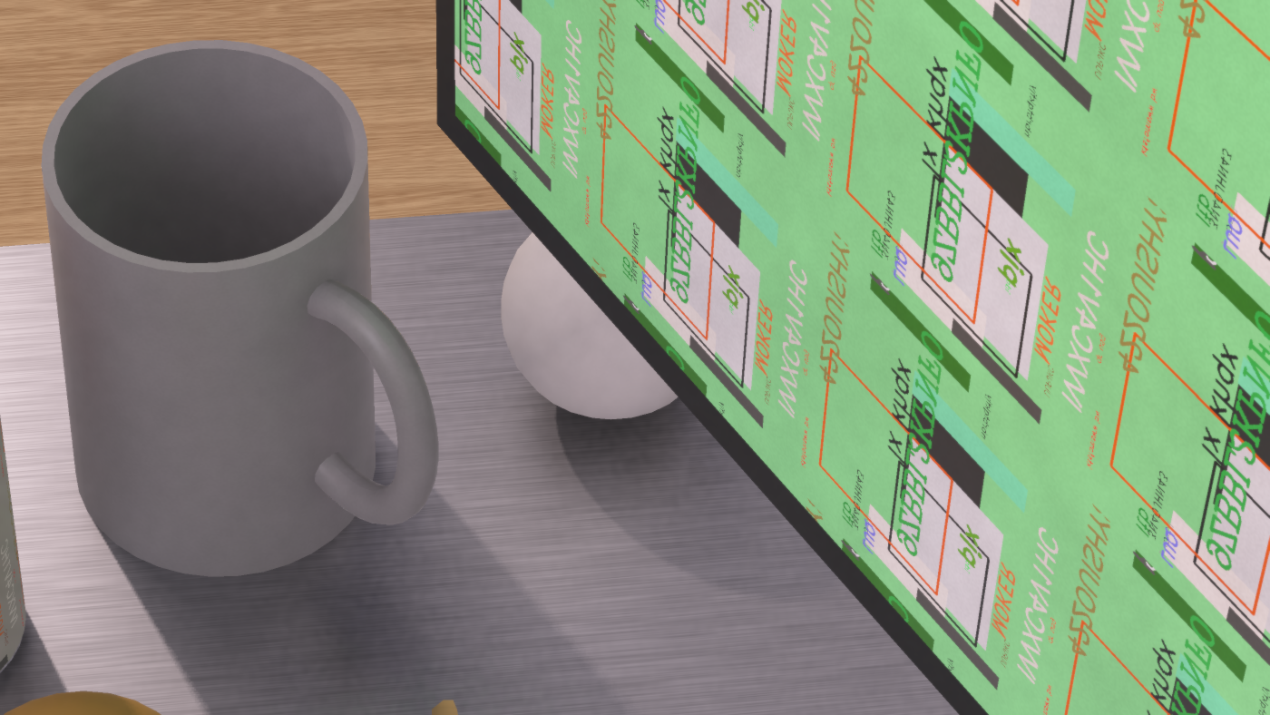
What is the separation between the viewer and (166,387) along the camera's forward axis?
999 millimetres

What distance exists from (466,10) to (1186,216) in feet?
0.89

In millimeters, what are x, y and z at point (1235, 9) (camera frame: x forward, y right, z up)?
(668, 98, 57)

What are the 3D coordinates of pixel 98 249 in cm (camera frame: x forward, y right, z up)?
(97.1, -12.7, 2.6)

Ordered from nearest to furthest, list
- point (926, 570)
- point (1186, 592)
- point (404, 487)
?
point (1186, 592) → point (926, 570) → point (404, 487)

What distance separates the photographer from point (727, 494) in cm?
107.6

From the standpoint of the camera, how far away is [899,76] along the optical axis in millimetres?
774

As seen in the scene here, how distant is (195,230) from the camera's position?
106.4cm

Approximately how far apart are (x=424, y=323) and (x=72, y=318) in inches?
5.29

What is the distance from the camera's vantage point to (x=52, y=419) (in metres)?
1.09

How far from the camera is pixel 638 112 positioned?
2.885 feet

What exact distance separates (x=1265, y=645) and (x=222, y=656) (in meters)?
0.36

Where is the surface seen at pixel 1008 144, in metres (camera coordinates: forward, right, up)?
(0.749, 0.068, 0.039)

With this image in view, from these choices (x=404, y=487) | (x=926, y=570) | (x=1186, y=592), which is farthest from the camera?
(x=404, y=487)

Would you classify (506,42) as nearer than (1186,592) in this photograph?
No

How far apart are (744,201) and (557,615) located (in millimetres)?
222

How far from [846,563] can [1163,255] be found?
18.3 centimetres

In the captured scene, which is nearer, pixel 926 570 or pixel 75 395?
pixel 926 570

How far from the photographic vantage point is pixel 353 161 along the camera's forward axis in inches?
39.64

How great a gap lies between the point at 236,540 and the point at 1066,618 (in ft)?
0.98

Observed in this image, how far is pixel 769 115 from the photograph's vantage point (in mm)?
827

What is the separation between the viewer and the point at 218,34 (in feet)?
7.16
